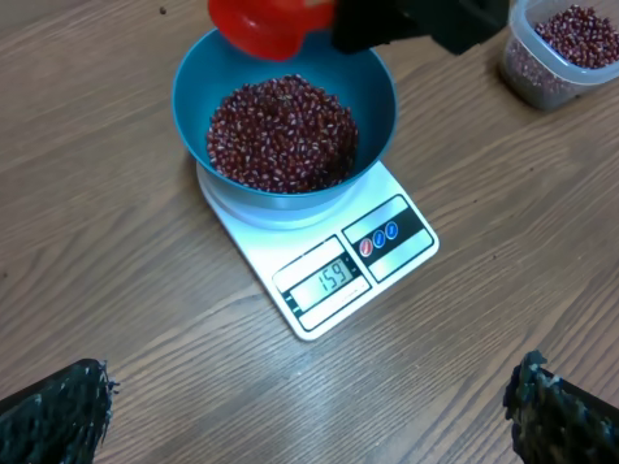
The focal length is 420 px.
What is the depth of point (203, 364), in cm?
33.4
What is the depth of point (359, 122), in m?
0.369
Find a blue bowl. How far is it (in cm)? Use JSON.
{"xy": [219, 69], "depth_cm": 34.7}
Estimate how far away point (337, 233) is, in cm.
36.2
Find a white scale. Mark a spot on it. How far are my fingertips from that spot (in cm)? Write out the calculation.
Where the fingertips would meet: at (310, 385), depth ~ 9.5 cm
White scale: at (329, 252), depth ~ 35.6 cm
Ahead = object depth - fingertip depth = 35.6 - 9.5 = 26.1 cm
Right of the fingertips ~ 1.3 cm
Down from the fingertips ~ -1.9 cm
Distance = sqrt(ahead**2 + right**2 + down**2) = sqrt(26.1**2 + 1.3**2 + (-1.9)**2) = 26.2 cm
